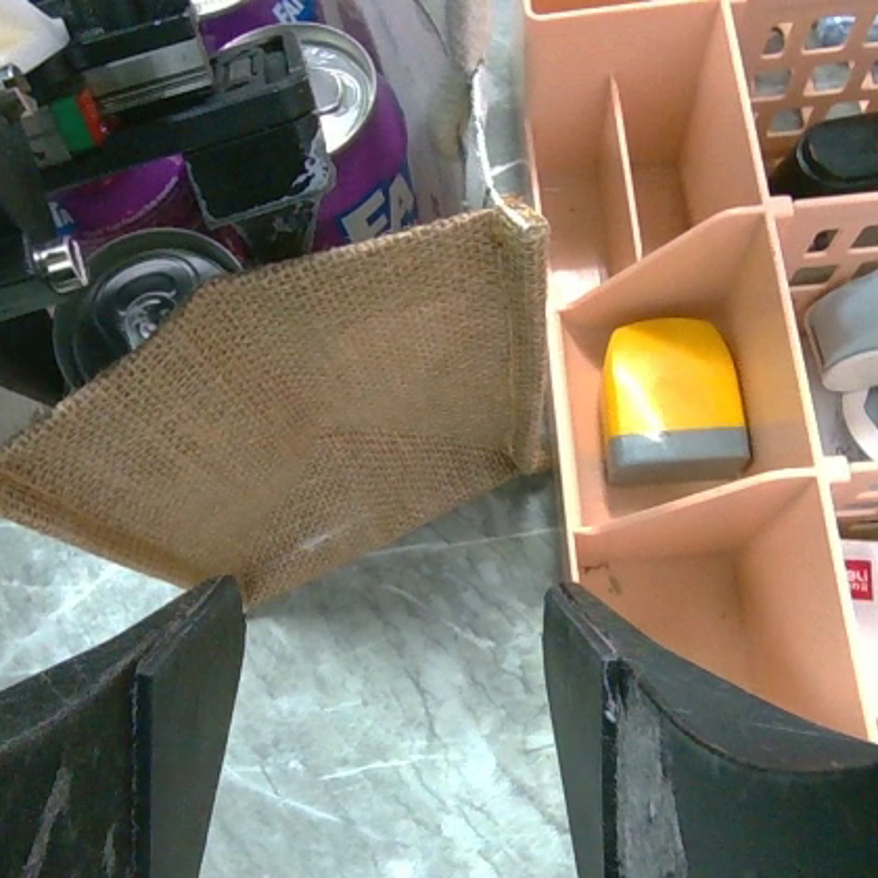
Distance between end-effector fingertips and the purple can at <373, 199> in mm? Leave out the unit. 134
